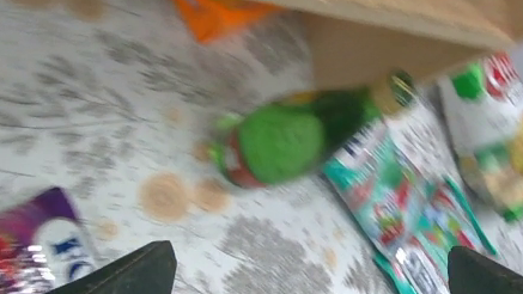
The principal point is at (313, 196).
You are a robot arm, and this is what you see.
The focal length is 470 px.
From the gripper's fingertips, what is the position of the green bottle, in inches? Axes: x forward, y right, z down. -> (7.7, -0.8, -2.4)
